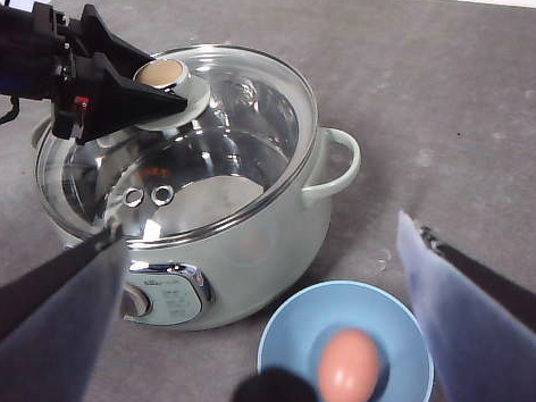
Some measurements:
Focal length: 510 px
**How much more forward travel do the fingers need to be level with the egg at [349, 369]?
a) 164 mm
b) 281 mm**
a)

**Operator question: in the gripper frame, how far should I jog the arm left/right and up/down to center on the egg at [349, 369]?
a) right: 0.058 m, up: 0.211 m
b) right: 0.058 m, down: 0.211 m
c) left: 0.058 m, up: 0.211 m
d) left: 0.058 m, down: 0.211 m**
b)

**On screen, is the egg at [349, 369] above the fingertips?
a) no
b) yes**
a)

